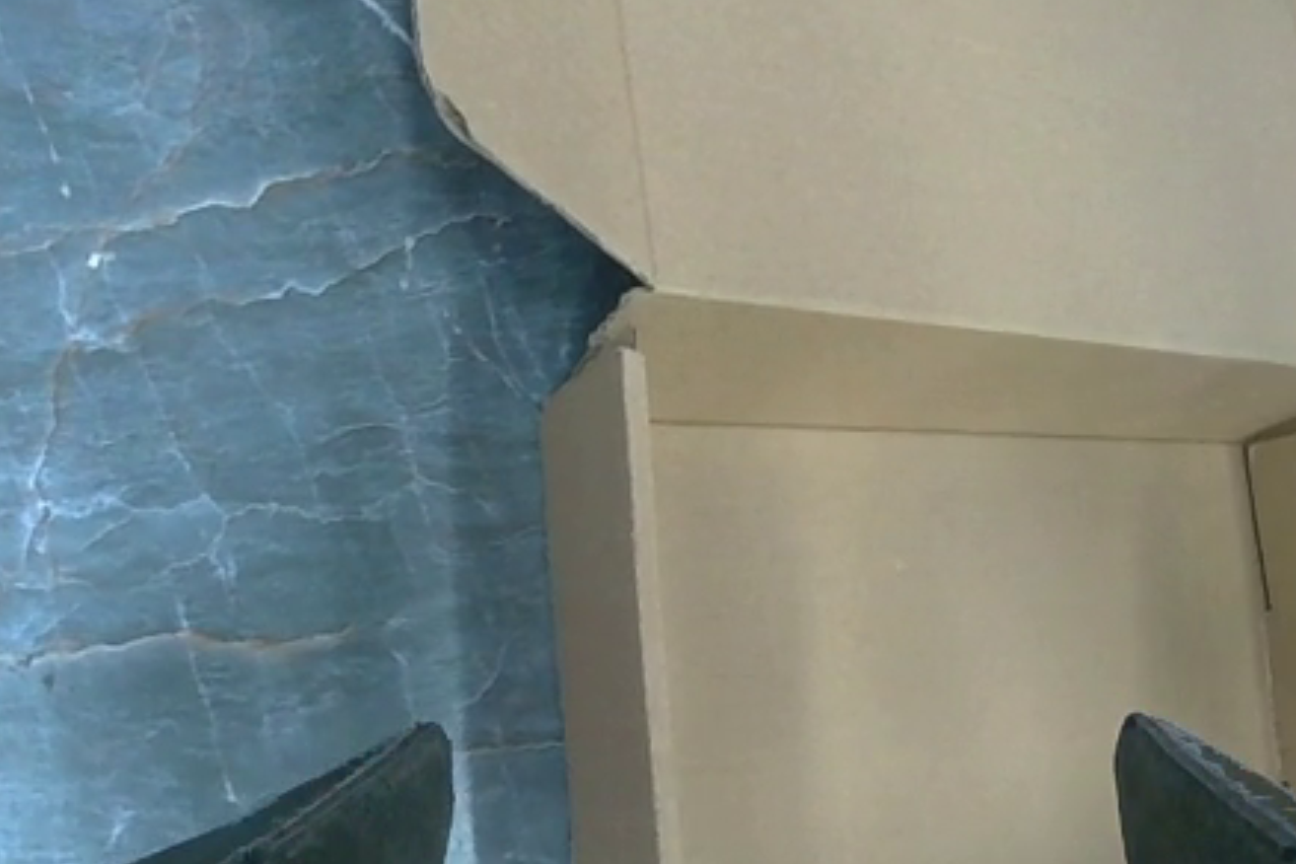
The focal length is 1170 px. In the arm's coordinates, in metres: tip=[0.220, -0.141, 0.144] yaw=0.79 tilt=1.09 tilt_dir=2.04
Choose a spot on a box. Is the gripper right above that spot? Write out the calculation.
Box: pixel (1045, 217)
Where the gripper would land: (481, 752)
Offset right in the image ~ 0.120 m
Offset up in the image ~ 0.132 m
Image right, in the arm's axes = (cos(yaw), sin(yaw)) = (cos(0.79), sin(0.79)) = (0.704, 0.710)
Image up, in the arm's axes = (-sin(yaw), cos(yaw)) = (-0.710, 0.704)
Move = offset right * image right + offset up * image up = 0.120 * (0.704, 0.710) + 0.132 * (-0.710, 0.704) = (-0.009, 0.178) m
Target = tip + move = (0.220, -0.141) + (-0.009, 0.178) = (0.211, 0.037) m
Distance to move = sqrt((-0.009)**2 + 0.178**2) = 0.178 m
Lined up (within 0.02 m)? 0.178 >= 0.02, so no
